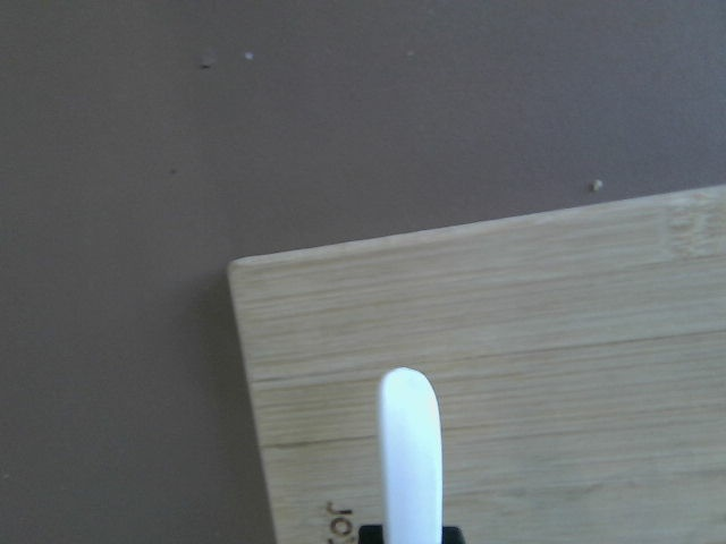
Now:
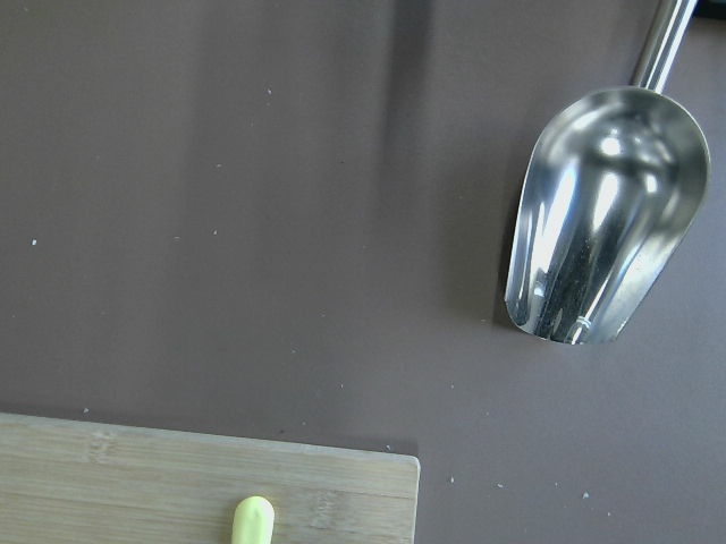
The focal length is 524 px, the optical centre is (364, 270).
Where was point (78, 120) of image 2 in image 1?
out of view
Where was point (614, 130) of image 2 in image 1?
out of view
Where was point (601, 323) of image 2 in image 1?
out of view
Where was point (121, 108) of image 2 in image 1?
out of view
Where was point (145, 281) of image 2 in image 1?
out of view
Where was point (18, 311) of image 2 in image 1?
[419, 40]
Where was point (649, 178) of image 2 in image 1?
out of view
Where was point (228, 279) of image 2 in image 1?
out of view
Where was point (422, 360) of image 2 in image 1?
out of view
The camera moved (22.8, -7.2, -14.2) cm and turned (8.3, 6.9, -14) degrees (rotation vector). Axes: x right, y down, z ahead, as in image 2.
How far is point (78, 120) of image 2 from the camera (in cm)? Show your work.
In image 1: out of view, so can't triangulate
Depth by eye ≈ 33.4 cm
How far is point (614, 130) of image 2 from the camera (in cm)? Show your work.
In image 1: out of view, so can't triangulate
Depth by eye ≈ 29.9 cm
